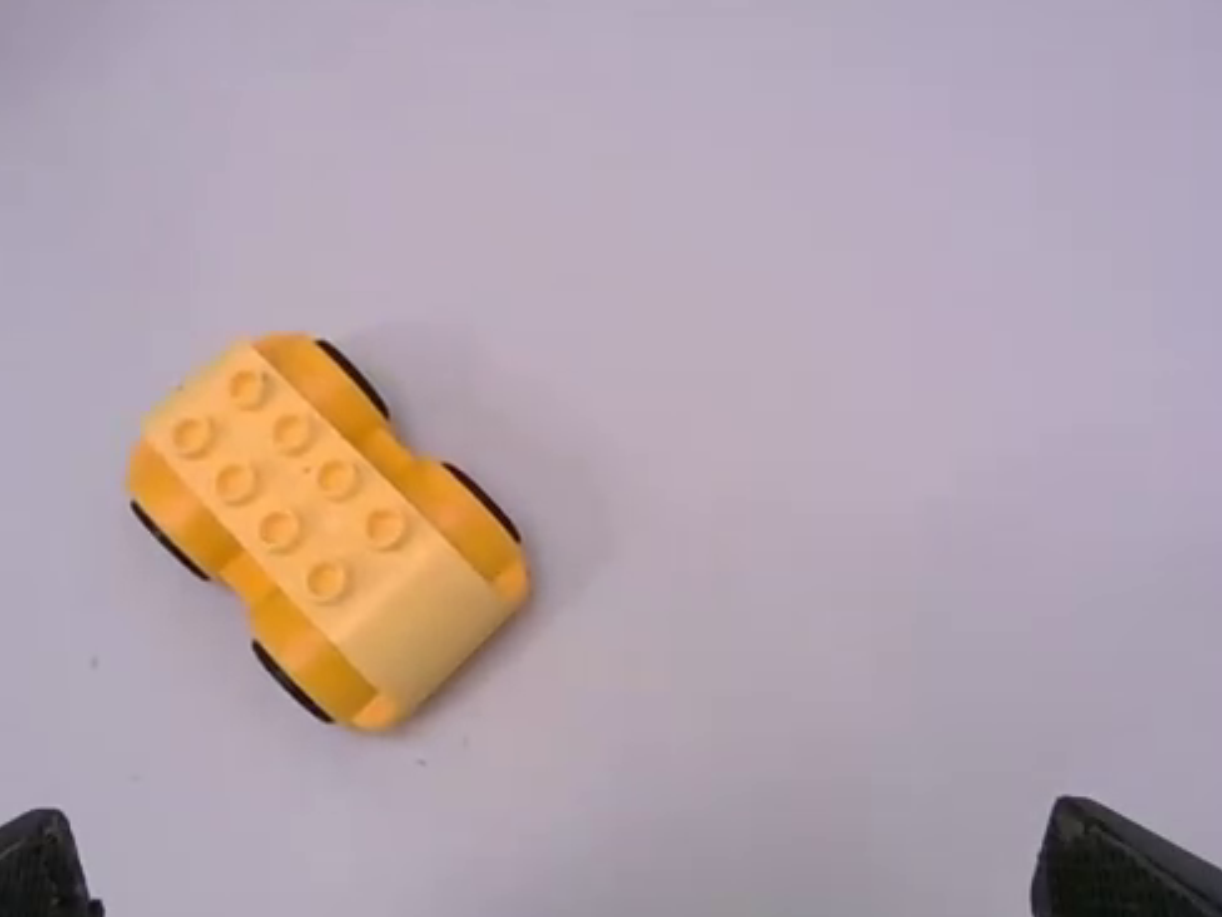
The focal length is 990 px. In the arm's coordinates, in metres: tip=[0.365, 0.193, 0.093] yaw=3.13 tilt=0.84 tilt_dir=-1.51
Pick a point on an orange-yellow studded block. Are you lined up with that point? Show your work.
Orange-yellow studded block: pixel (376, 567)
Spot straight below the gripper: (610, 882)
Error right in the image ≈ -0.045 m
Error up in the image ≈ 0.060 m
Image right, in the arm's axes = (cos(yaw), sin(yaw)) = (cos(3.13), sin(3.13)) = (-1.000, 0.012)
Image up, in the arm's axes = (-sin(yaw), cos(yaw)) = (-0.012, -1.000)
Move = error right × image right + error up × image up = -0.045 × (-1.000, 0.012) + 0.060 × (-0.012, -1.000) = (0.044, -0.061) m
Goal = tip + move = (0.365, 0.193) + (0.044, -0.061) = (0.409, 0.132) m
Length of the move = √(0.044² + (-0.061)²) = 0.075 m
Lined up (within 0.02 m)? 0.075 ≥ 0.02, so no
